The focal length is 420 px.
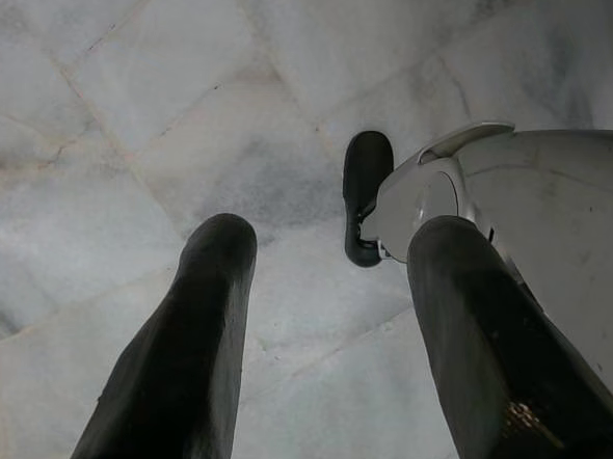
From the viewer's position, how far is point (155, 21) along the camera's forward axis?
547 millimetres

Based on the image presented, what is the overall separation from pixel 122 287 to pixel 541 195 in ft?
1.91

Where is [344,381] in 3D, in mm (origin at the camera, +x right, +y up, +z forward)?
(59, -234, 644)

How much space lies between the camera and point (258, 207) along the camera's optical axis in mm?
595

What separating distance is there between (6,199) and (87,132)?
156 millimetres

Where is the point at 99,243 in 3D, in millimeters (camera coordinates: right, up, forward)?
(-299, -21, 601)

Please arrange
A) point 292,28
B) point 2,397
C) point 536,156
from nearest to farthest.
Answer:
point 536,156 → point 292,28 → point 2,397

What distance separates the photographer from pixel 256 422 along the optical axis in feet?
2.15

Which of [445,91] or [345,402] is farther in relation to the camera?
[345,402]

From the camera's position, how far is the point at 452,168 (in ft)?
0.82

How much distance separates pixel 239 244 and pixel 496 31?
0.59 meters

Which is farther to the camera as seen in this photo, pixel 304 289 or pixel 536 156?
pixel 304 289

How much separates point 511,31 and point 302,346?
0.52 m

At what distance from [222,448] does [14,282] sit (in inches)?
26.98

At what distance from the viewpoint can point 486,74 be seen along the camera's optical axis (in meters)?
0.56

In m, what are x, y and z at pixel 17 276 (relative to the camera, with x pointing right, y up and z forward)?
(-0.427, -0.070, 0.610)

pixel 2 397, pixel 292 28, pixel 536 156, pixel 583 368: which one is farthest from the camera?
pixel 2 397

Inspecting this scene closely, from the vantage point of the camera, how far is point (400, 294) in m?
0.62

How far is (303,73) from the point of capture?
0.56 meters

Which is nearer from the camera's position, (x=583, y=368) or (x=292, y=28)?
(x=583, y=368)

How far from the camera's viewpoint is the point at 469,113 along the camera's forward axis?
0.57m

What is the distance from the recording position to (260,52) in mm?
556

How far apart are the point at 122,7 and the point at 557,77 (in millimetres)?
584
